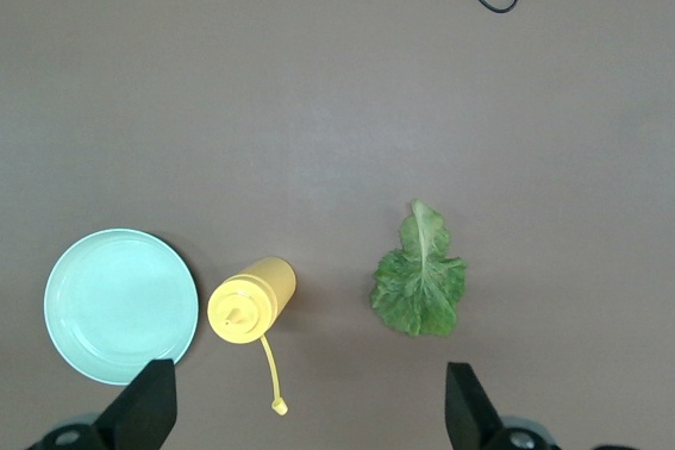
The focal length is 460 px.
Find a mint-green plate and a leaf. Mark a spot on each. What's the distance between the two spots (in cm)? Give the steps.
Mint-green plate: at (122, 294), depth ~ 59.5 cm
Leaf: at (418, 291), depth ~ 57.6 cm
Offset across the image ~ 38.2 cm
Depth offset = 59.5 - 57.6 = 1.9 cm
Total distance = sqrt(offset across the image**2 + depth offset**2) = sqrt(38.2**2 + 1.9**2) = 38.2 cm
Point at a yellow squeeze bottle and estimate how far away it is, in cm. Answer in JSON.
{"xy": [245, 305], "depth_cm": 42.6}
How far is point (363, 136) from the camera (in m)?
0.592
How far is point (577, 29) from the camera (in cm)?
58.1
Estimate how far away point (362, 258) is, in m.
0.594
